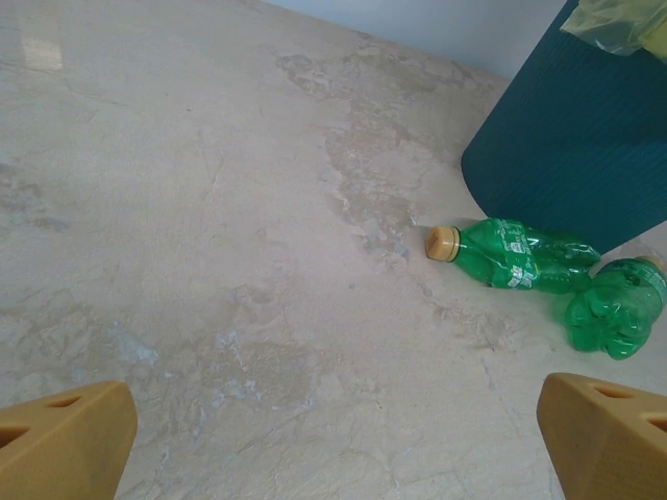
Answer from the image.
(1) The green bottle at (516, 266) is how far from the bin at (563, 136)? I need it in inches. Tell me briefly.
Solution: About 4.9 in, straight-line.
(2) Between the bin at (563, 136) and the table at (208, 208), which is further from where the shot was taken? Tell me briefly.
Solution: That would be the bin.
(3) Camera-to-green bottle at (516, 266) range? I need it in inches. Tell me briefly.
Solution: It's about 13.7 in away.
(4) depth of the point at (109, 404)
I need it in inches. Tell me briefly.
Solution: About 3.5 in from the camera.
